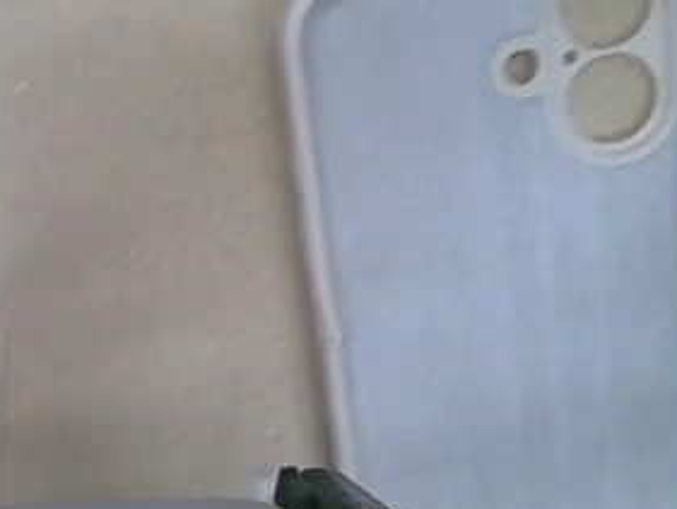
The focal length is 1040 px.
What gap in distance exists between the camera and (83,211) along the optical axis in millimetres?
201

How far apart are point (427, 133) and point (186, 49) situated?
0.158 ft

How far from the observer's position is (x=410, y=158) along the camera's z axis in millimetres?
207

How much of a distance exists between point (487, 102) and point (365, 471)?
77mm

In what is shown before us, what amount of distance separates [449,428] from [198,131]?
0.259 feet

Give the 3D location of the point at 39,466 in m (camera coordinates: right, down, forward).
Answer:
(-0.063, 0.045, 0.211)

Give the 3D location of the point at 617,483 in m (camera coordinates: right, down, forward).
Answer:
(0.055, 0.047, 0.229)

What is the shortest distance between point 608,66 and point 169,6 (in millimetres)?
82

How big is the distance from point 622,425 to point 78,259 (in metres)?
0.115

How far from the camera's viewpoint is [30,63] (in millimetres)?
193

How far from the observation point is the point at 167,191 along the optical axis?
0.203 m

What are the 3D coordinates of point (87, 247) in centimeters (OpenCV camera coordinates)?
(-5.0, -0.2, 20.3)

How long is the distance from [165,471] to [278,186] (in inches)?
2.54

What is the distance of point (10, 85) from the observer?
19.4cm

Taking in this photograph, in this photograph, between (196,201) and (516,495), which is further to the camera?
(516,495)

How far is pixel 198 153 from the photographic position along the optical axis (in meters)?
0.203

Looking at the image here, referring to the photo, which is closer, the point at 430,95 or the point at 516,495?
the point at 430,95

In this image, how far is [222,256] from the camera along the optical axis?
20.8cm

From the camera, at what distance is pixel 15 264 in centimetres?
20.1

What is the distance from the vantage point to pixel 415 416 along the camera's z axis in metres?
0.219

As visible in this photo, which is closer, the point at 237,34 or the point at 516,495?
the point at 237,34
